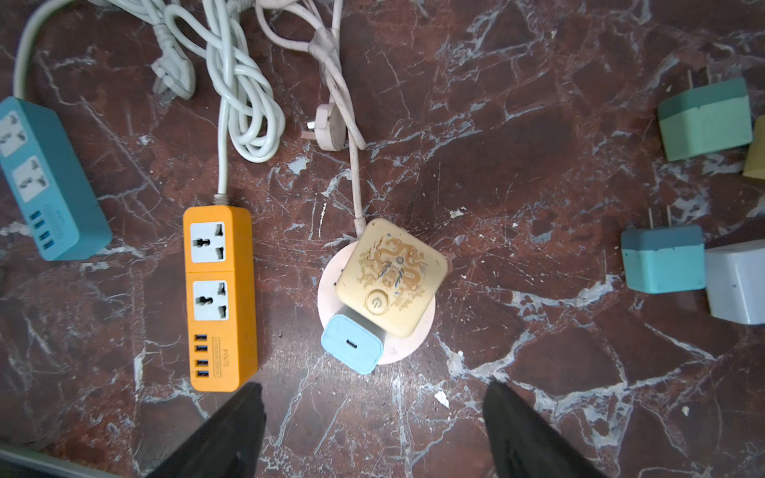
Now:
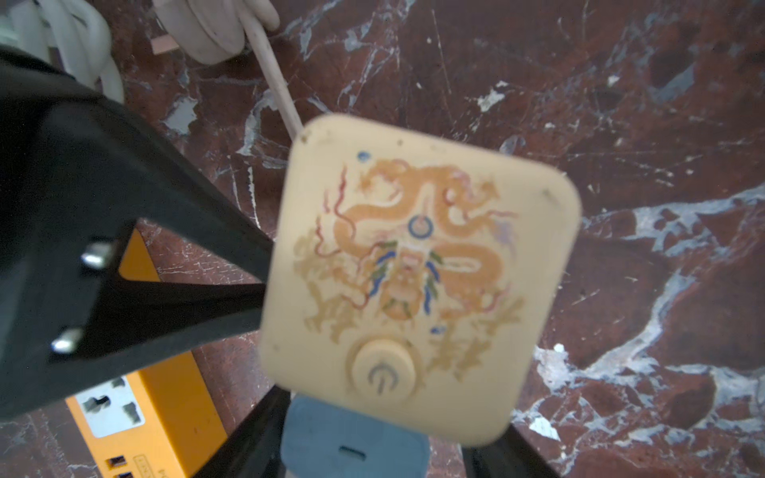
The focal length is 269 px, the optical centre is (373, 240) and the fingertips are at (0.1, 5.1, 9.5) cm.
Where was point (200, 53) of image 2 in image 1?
[324, 147]
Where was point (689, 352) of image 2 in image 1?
[525, 376]
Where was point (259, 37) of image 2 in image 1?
[353, 152]
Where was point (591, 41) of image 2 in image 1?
[508, 203]
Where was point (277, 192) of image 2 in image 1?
[336, 220]
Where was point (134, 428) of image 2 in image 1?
[219, 320]
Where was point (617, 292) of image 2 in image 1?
[496, 332]
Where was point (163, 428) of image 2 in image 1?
[236, 325]
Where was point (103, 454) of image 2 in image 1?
[194, 330]
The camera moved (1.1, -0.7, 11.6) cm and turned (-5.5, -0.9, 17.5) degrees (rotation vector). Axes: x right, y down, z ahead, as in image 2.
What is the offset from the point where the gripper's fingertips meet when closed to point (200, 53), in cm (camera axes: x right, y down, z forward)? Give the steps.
Same point in image 1: (324, 147)
Lens distortion: small
Corrected for the turn = (324, 147) rotated by (5.5, 0.9, -17.5) degrees = (296, 137)
Disparity in x = 296 - 200 = 96 px
Pixels from centre = 296 - 373 = -77 px
Depth = (focal length * move right - pixels from centre * move ahead) / disparity = (269 * 1.1 - (-77) * 11.6) / 96 = (295.9 - (-893.2)) / 96 = 1189.1 / 96 = 12.4 cm
Right of the camera: about -8.0 cm
Down from the camera: about -8.1 cm
Offset = (right, down, depth) - fingertips = (-8.0, -8.1, 12.4) - (0.1, 5.1, 9.5) = (-8.1, -13.2, 2.9) cm
Is that point where the fingertips would close? no
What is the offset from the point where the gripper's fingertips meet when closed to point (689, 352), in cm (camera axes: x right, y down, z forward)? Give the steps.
Same point in image 1: (525, 376)
Lens distortion: small
Corrected for the turn = (525, 376) rotated by (5.5, 0.9, -17.5) degrees = (555, 296)
Disparity in x = 555 - 689 = -134 px
Pixels from centre = 555 - 373 = 182 px
Depth = (focal length * move right - pixels from centre * move ahead) / disparity = (269 * 1.1 - 182 * 11.6) / (-134) = (295.9 - 2111.2) / (-134) = -1815.3 / (-134) = 13.5 cm
Right of the camera: about 15.9 cm
Down from the camera: about 5.2 cm
Offset = (right, down, depth) - fingertips = (15.9, 5.2, 13.5) - (0.1, 5.1, 9.5) = (15.8, 0.1, 4.0) cm
Is that point where the fingertips would close? no
